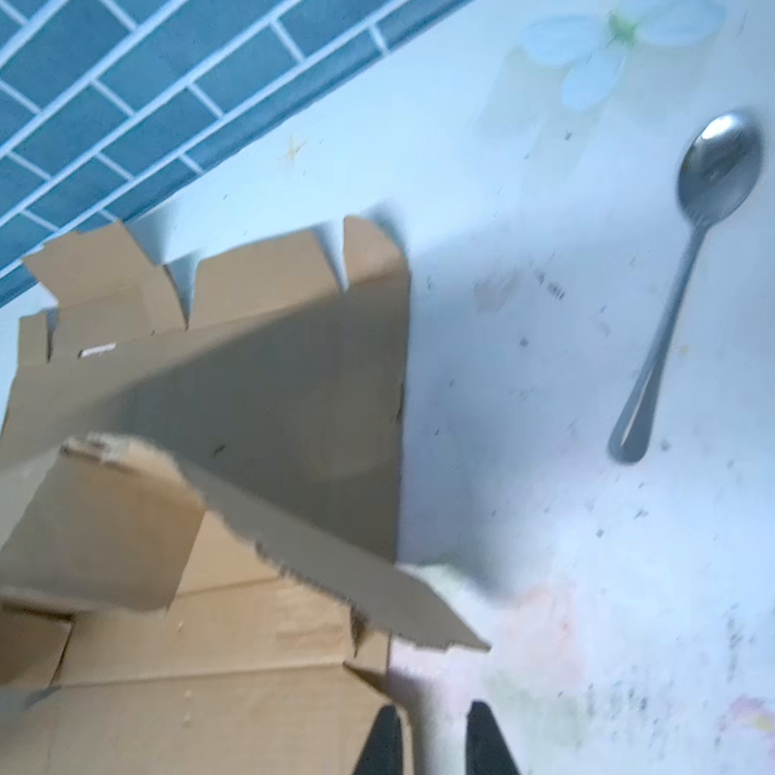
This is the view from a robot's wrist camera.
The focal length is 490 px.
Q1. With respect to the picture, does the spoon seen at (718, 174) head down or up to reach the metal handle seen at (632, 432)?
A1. Down.

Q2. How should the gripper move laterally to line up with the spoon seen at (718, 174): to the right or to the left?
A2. Right.

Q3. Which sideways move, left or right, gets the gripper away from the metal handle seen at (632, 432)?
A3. Left.

